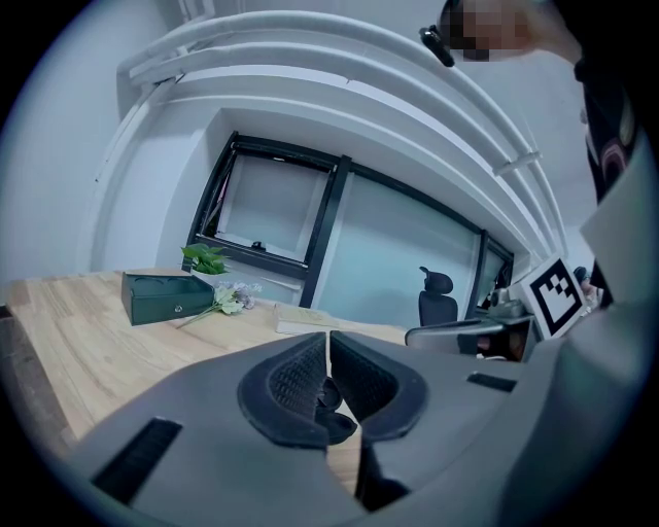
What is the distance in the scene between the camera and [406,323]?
1217 mm

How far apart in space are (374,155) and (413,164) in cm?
27.3

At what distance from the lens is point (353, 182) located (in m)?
1.120

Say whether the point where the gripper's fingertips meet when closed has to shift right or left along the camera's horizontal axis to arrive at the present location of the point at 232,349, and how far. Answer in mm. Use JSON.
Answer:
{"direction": "left", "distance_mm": 230}

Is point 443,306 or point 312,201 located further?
point 312,201

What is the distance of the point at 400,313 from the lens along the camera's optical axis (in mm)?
1205

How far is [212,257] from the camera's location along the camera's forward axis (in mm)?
490

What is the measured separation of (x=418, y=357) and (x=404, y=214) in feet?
4.372

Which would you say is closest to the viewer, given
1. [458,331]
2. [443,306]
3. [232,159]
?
[458,331]

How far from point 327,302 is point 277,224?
703 millimetres

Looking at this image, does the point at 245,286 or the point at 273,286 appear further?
the point at 273,286

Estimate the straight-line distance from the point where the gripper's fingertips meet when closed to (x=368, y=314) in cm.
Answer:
116.3

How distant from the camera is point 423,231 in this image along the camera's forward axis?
1.213 m

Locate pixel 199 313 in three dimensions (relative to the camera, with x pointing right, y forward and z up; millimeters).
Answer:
(-379, 366, -155)

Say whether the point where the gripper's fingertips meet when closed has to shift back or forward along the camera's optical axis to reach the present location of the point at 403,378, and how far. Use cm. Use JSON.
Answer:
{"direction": "back", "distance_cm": 5.9}

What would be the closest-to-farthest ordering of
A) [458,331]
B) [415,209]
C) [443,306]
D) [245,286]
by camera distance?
[458,331]
[245,286]
[443,306]
[415,209]

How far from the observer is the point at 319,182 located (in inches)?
45.09

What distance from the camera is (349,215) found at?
112.7 centimetres

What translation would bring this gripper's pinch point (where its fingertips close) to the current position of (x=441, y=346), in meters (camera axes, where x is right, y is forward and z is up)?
(0.101, 0.009, -0.029)

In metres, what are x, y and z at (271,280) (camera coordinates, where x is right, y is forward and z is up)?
(-0.392, 1.024, -0.135)

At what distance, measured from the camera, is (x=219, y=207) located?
1.047m

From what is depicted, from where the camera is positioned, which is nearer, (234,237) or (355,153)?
(355,153)

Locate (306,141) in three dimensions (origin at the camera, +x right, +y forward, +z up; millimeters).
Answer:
(-160, 950, 859)

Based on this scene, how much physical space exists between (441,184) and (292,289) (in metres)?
1.351

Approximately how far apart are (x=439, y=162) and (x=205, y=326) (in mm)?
1531

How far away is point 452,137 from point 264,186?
1431 mm

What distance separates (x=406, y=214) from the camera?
118.4 cm
